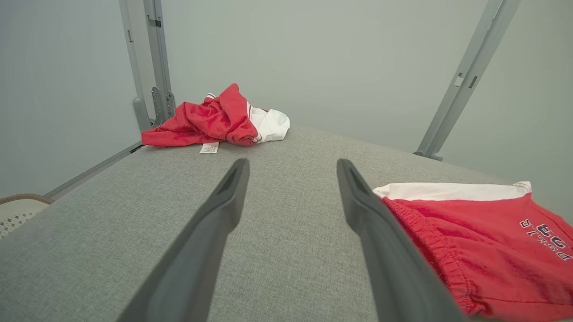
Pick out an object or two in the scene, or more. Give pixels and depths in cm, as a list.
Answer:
- garment [493,250]: 19.2 cm

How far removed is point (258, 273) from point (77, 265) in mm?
154

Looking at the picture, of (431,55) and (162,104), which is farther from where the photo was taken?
(162,104)

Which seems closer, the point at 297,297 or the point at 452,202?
the point at 297,297

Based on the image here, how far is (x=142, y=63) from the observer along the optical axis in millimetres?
671

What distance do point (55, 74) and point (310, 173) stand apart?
598 millimetres

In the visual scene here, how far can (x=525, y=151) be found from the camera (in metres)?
0.616

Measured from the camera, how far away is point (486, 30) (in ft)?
1.696

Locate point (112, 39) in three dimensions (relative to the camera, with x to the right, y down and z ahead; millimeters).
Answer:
(-457, -302, 548)

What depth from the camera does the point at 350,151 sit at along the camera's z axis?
0.386 m

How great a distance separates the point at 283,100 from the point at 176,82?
38.9cm

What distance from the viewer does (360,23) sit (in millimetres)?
567

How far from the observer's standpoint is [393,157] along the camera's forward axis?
395 mm

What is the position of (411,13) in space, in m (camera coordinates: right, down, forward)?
(0.313, -0.356, 0.534)

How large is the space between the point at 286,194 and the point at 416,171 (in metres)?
0.233

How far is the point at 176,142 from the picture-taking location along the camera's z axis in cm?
32.4

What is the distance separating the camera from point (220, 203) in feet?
0.271
